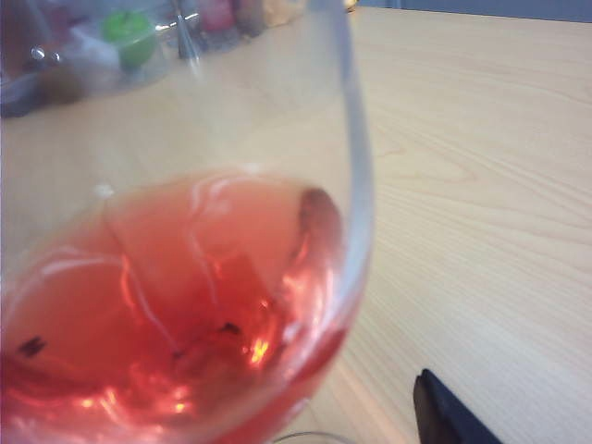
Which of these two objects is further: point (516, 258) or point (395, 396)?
point (516, 258)

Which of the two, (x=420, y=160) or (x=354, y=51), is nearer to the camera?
(x=420, y=160)

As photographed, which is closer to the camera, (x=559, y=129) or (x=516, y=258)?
(x=516, y=258)

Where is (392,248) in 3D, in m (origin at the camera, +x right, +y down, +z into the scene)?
(0.059, 0.018, 0.271)

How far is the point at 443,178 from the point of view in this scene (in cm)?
32.2

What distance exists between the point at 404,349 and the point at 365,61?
0.480m

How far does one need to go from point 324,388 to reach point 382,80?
414 millimetres

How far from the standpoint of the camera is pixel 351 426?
183 millimetres

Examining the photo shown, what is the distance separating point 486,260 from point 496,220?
39mm

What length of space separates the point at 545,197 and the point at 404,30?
1.614ft

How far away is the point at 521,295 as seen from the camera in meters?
0.219

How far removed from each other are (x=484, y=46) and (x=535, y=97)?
6.85 inches

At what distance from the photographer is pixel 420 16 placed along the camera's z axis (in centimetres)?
71.9

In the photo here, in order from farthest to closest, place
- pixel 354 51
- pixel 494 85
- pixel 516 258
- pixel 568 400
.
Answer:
pixel 354 51, pixel 494 85, pixel 516 258, pixel 568 400

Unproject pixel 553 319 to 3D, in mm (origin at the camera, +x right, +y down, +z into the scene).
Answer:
(122, 48, 204)

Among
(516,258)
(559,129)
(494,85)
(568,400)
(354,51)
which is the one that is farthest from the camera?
(354,51)

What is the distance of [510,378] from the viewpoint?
18.5 centimetres

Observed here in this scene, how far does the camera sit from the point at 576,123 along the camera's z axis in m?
0.341

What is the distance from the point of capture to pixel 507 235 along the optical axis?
0.257 metres

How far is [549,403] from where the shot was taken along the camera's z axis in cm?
17.2

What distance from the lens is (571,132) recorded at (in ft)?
1.089

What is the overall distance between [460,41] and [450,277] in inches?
17.60

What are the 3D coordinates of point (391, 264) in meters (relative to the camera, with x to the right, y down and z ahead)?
(0.056, 0.027, 0.259)
